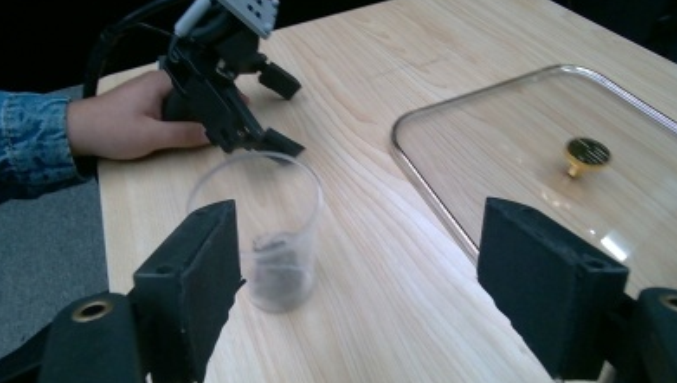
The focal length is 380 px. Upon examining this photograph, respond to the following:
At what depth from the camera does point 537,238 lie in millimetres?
77

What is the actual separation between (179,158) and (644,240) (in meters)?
0.389

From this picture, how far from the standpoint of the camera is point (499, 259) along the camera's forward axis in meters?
0.090

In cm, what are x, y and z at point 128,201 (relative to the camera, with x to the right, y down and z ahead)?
(-18.0, 0.9, 31.7)

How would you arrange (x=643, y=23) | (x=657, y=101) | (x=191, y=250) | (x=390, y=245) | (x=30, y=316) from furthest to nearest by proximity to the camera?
(x=643, y=23)
(x=30, y=316)
(x=657, y=101)
(x=390, y=245)
(x=191, y=250)

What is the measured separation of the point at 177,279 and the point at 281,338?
19.7 cm

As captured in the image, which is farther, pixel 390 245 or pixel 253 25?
pixel 390 245

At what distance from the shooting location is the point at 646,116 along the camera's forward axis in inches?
14.57

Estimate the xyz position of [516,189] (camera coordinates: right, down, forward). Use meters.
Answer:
(0.148, -0.001, 0.316)

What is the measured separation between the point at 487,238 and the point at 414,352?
16.7 cm

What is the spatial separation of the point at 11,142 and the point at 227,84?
17.9 centimetres

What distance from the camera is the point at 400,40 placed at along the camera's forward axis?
0.470m

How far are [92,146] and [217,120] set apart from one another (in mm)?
124

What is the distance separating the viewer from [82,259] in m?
0.951

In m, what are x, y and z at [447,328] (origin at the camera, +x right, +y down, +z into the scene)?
(0.071, 0.089, 0.245)

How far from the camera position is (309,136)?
366mm

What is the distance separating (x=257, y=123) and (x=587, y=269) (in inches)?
10.06

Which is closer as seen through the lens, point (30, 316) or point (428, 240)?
point (428, 240)

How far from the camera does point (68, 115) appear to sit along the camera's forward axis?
0.307m

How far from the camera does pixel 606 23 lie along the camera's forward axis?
139.1 centimetres

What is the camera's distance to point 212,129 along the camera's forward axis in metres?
0.288

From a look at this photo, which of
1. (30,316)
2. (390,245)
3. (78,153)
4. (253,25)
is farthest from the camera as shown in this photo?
(30,316)

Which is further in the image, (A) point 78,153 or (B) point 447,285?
(A) point 78,153
